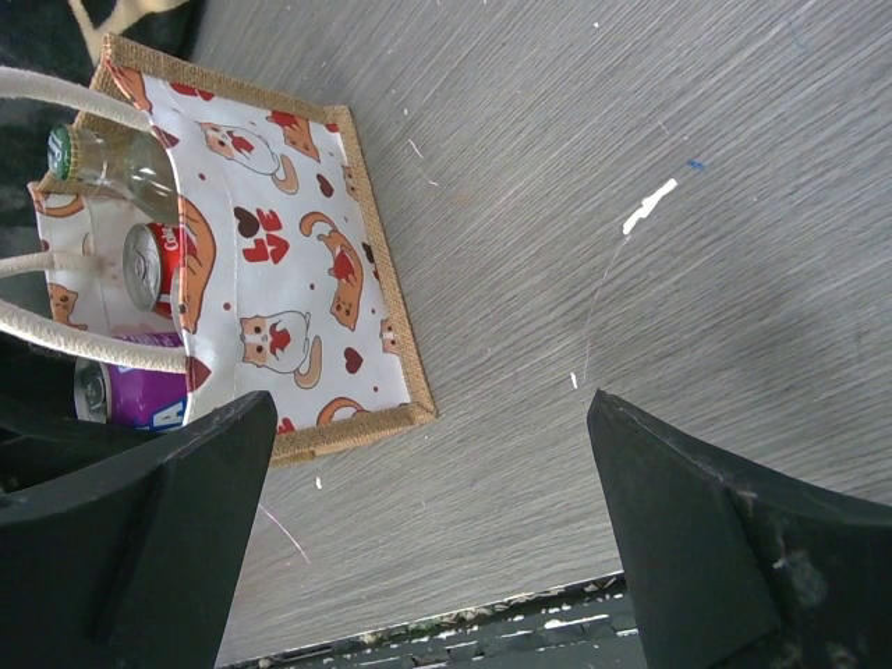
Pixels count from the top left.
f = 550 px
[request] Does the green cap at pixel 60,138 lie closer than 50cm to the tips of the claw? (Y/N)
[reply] Y
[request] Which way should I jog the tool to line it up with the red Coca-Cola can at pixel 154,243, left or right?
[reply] left
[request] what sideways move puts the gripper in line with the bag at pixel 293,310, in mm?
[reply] 72mm left
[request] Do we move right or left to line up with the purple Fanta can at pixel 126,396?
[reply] left
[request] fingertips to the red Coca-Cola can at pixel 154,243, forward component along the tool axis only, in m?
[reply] 0.17m
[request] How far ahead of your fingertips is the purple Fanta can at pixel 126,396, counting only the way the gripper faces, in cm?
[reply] 8cm
